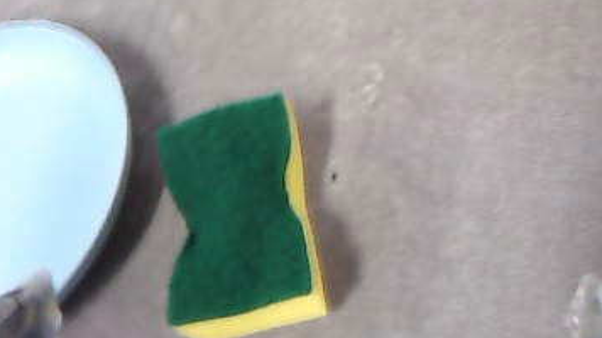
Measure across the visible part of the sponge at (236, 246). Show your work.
Real span ≈ 10.3 cm
Edges: (213, 109), (252, 334)
Span in the image = √((252 - 213)² + (334 - 109)²) = 228 px
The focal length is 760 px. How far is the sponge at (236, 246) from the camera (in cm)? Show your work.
Depth = focal length · real span / span in the image = 760 · 10.3 / 228 = 34.3 cm
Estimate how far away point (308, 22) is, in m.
0.404
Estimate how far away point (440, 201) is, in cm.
33.5
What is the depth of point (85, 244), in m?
0.388
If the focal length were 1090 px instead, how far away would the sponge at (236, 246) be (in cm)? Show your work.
Depth = focal length · real span / span in the image = 1090 · 10.3 / 228 = 49.2 cm
